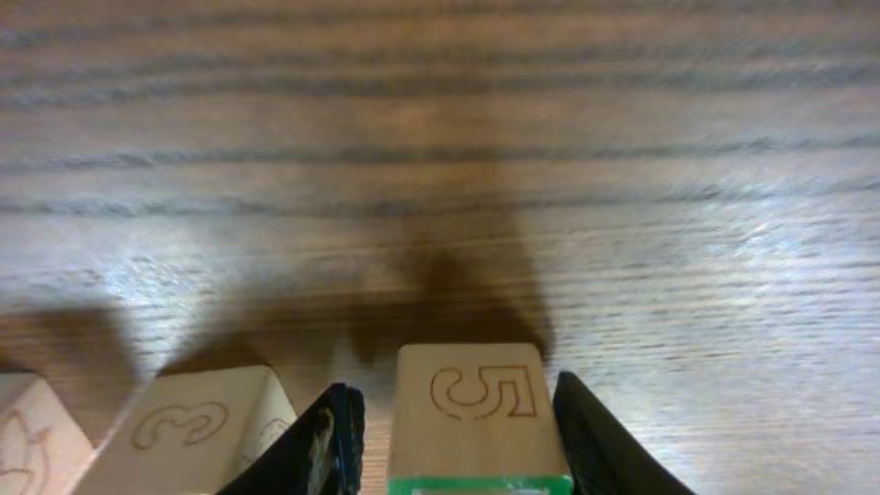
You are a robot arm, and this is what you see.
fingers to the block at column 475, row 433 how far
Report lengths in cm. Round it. 2 centimeters
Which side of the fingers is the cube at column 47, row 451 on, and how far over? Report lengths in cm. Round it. 9 centimeters left
